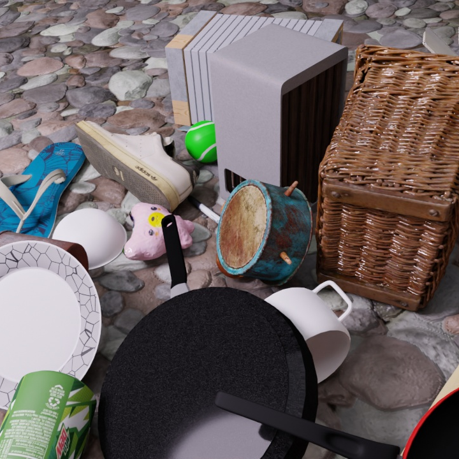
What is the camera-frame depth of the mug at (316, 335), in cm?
60.3
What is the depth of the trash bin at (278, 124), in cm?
76.5
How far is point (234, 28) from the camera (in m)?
0.900
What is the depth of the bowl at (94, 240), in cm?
81.4
